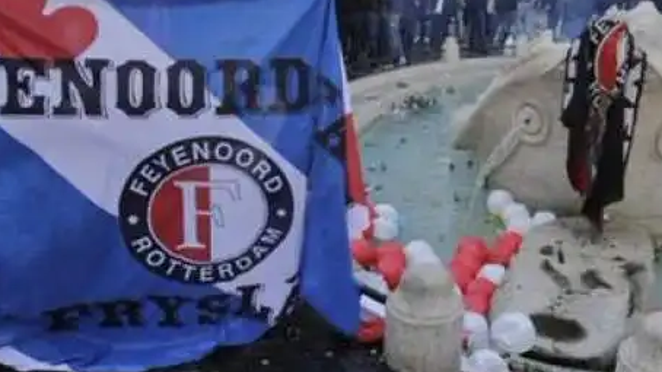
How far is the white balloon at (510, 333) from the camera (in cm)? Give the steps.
Edges: (489, 333), (536, 333)
Actual span ~ 28.9 cm
Apparent span = 536 - 489 = 47 px
Focal length ~ 720 px
Distance from the camera = focal length * actual span / apparent span = 720 * 28.9 / 47 = 442.7 cm
